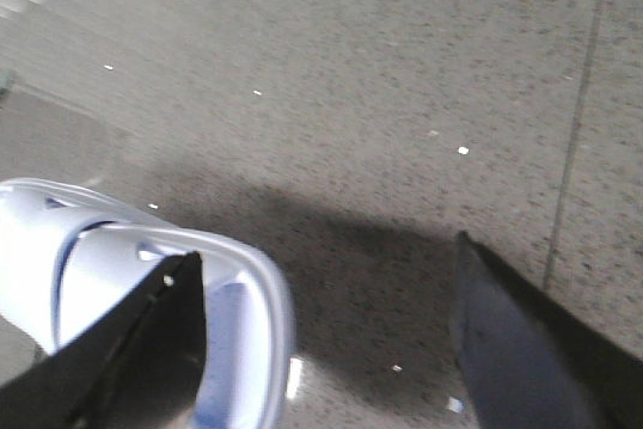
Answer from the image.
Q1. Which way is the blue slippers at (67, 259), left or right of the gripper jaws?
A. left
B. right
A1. A. left

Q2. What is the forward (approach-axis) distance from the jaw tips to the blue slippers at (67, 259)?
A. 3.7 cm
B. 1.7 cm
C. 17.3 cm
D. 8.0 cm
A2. C. 17.3 cm

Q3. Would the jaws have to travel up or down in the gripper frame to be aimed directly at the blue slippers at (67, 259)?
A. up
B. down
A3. B. down

